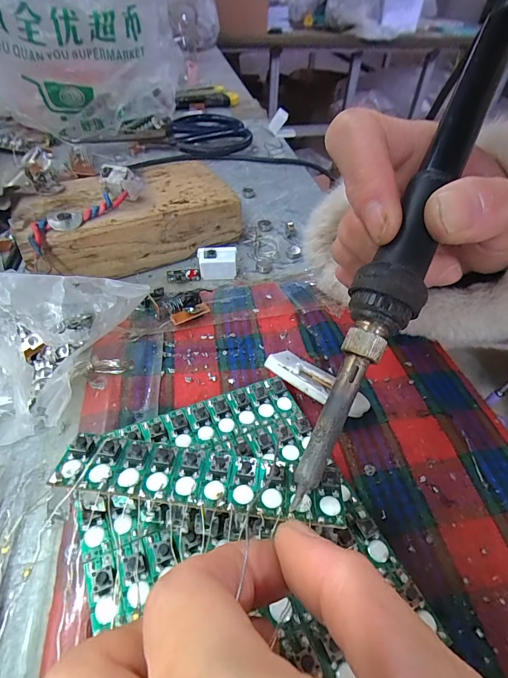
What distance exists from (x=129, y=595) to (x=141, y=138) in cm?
42.9

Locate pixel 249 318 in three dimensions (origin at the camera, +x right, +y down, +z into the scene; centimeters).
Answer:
(-0.3, -1.3, 22.3)

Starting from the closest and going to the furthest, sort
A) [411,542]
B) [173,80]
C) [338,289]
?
1. [411,542]
2. [338,289]
3. [173,80]

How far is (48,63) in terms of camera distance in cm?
33.0

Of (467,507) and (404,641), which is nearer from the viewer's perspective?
(404,641)

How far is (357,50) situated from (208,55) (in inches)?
42.53

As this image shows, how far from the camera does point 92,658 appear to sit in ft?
0.22

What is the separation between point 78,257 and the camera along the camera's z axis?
0.23 meters

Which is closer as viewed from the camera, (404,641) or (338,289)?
(404,641)

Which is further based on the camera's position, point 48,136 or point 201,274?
point 48,136

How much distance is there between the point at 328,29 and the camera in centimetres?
138.1

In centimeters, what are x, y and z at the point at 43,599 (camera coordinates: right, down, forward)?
(-7.2, 8.9, 12.7)

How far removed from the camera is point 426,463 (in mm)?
163

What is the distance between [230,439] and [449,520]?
9.2cm

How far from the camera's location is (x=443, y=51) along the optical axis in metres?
1.48

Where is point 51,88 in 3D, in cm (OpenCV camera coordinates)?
(-19.2, -23.7, 35.0)

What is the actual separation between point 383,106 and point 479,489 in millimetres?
2166

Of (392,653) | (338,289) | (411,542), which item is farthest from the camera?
(338,289)

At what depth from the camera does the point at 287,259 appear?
278 millimetres

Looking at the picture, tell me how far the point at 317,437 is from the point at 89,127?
44.4cm

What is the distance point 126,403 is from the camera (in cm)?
17.8

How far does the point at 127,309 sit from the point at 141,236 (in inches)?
3.02

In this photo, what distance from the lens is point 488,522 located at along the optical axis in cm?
14.6
